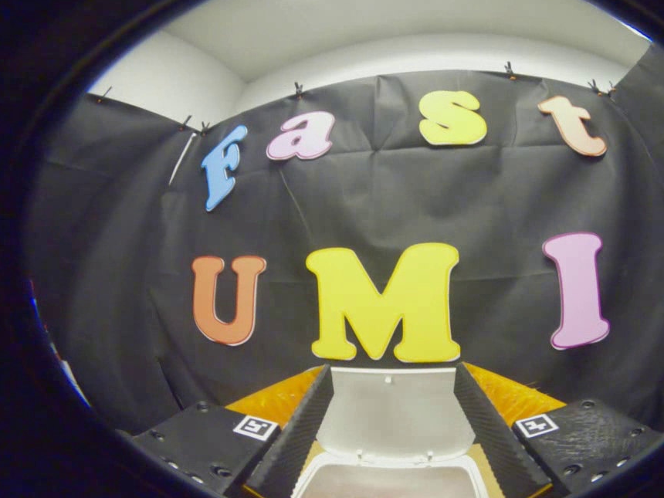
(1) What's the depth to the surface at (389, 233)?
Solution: 54.8 centimeters
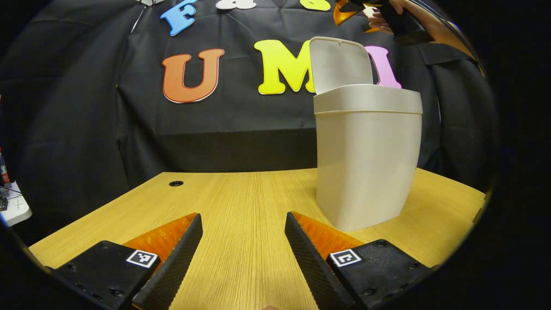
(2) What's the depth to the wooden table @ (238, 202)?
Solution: 42.1 centimeters
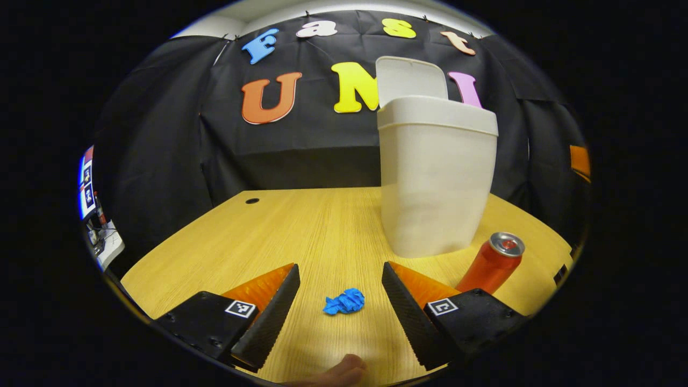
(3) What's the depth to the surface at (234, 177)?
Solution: 69.6 centimeters
